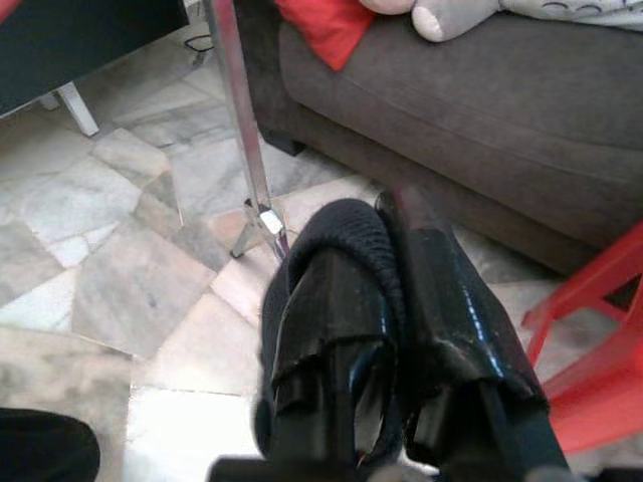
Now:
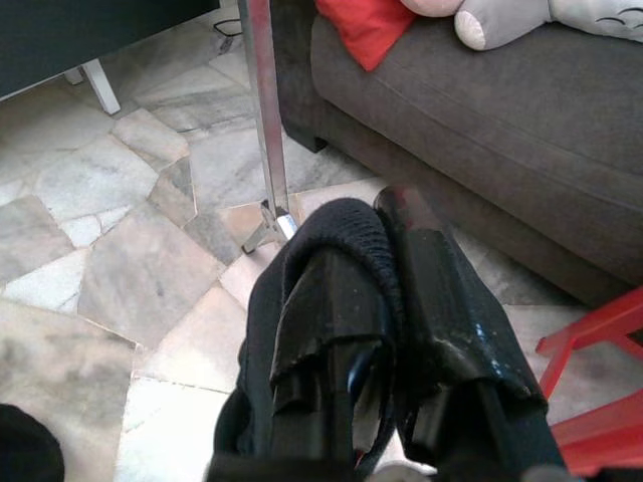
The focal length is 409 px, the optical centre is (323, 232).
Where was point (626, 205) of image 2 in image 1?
[586, 174]
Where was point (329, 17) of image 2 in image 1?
[293, 22]
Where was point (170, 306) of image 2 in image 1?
[163, 316]
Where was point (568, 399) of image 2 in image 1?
[555, 366]
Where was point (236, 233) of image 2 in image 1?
[223, 239]
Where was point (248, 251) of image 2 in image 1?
[237, 255]
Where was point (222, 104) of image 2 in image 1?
[199, 118]
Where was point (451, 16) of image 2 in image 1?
[408, 12]
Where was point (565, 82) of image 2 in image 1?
[519, 65]
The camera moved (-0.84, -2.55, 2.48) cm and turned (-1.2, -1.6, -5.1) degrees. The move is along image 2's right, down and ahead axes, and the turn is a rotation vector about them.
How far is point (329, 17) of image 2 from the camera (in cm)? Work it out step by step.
In image 1: (293, 22)
Lens distortion: small
With the camera's turn undone = (293, 22) rotated by (1.2, 1.6, 5.1) degrees = (324, 10)
Parallax in y = 10 - 17 = -7 px, too small to triangulate
Depth: about 68.0 cm
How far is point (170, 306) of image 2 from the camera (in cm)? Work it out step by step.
In image 1: (163, 316)
Lens distortion: small
With the camera's turn undone = (163, 316) rotated by (1.2, 1.6, 5.1) degrees = (170, 292)
Parallax in y = 292 - 306 = -14 px
Pixels from centre = 292 - 232 = 60 px
Depth = (focal length * move down - pixels from centre * move ahead) / parallax = (409 * (-2.55) - 60 * 2.48) / (-14) = (-1042.95 - 148.8) / (-14) = -1191.75 / (-14) = 85.1 cm
